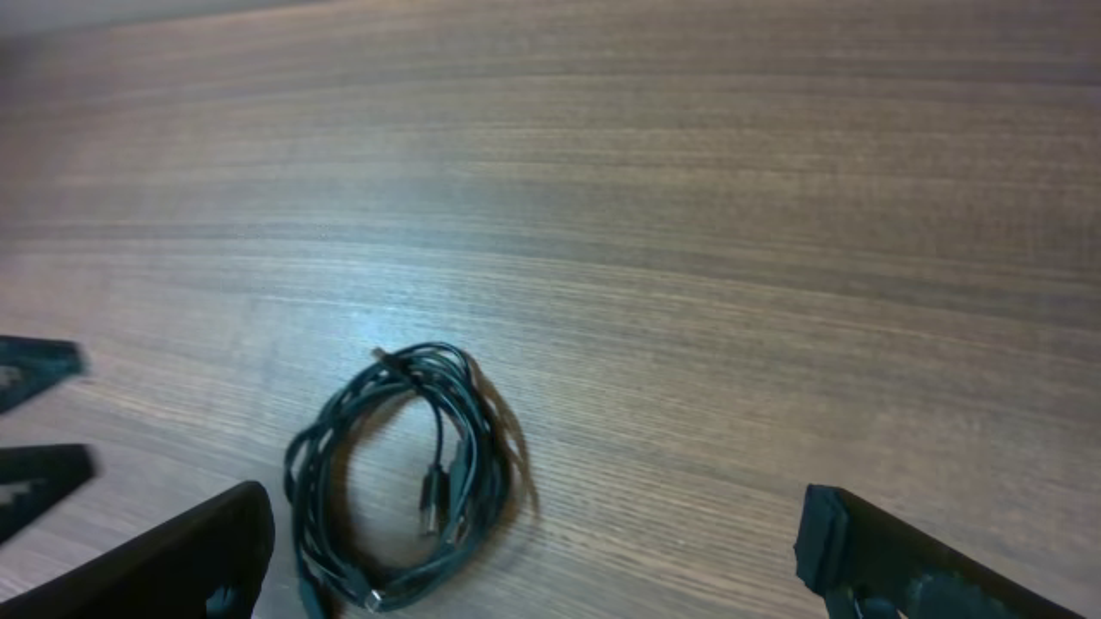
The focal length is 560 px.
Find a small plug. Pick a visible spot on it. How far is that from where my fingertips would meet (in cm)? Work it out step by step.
Where the fingertips would meet: at (543, 513), depth ≈ 9.5 cm
Small plug: at (434, 489), depth ≈ 27.3 cm
Ahead = object depth − fingertip depth = 27.3 − 9.5 = 17.8 cm
Right of the fingertips ≈ -5.4 cm
Down from the fingertips ≈ 5.4 cm
Total distance = √(ahead² + right² + down²) = √(17.8² + (-5.4)² + 5.4²) = 19.4 cm
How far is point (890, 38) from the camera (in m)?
0.309
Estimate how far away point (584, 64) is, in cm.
37.4
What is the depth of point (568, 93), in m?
0.369
